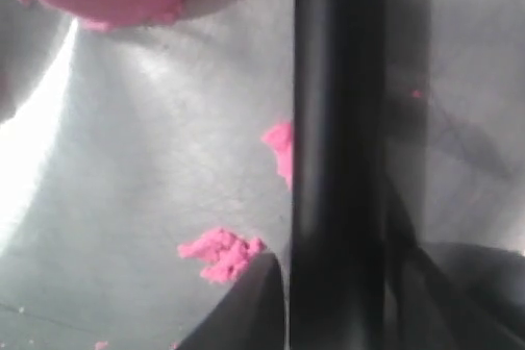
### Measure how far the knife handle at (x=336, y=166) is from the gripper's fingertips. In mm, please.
39 millimetres.

